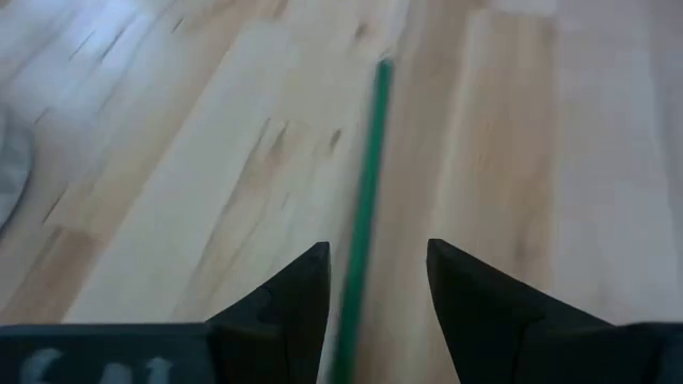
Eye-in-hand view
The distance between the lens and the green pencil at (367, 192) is 0.153 m.
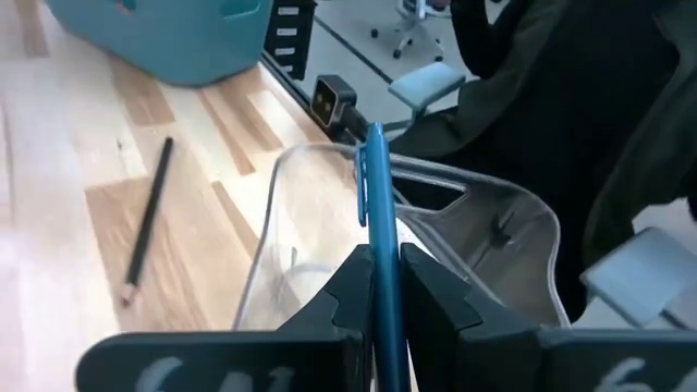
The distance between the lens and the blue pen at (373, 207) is 0.109 m.
